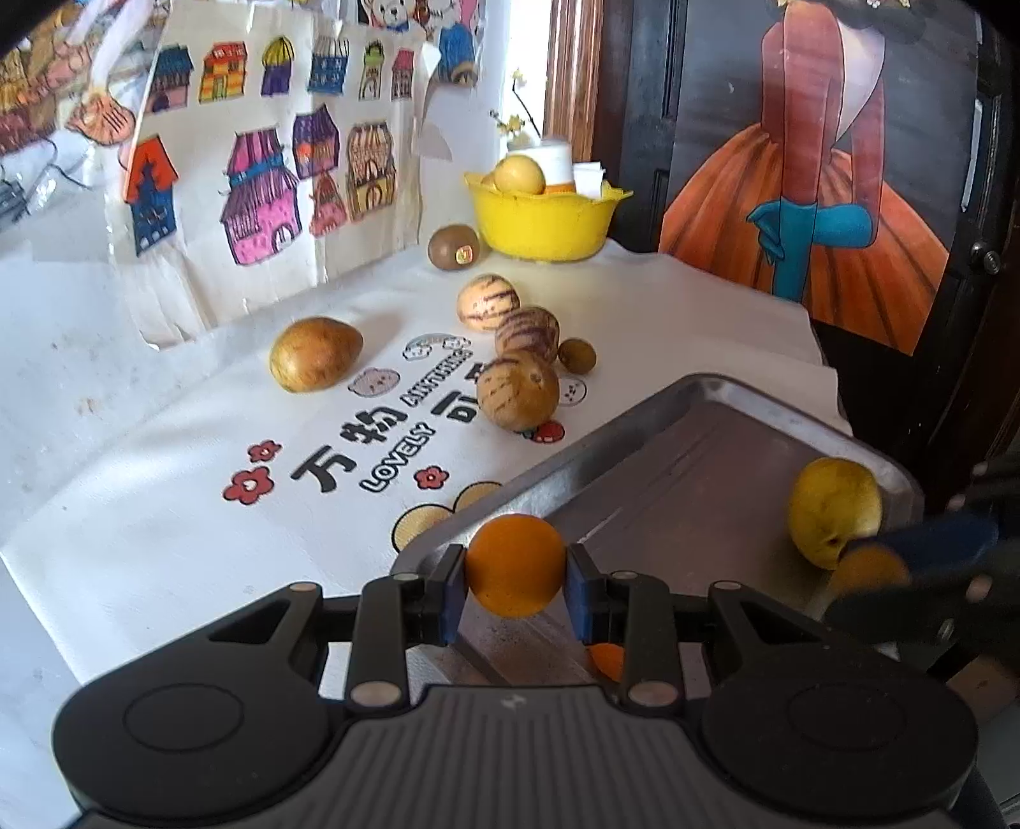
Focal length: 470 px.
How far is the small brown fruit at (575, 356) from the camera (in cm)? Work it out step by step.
True size ~ 3.0 cm
Opposite edges: (557, 356), (597, 356)
Apparent size = 597 - 557 = 40 px
Distance = focal length * true size / apparent size = 470 * 3.0 / 40 = 35.2 cm
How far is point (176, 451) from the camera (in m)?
0.251
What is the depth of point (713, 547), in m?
0.227
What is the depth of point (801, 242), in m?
0.711
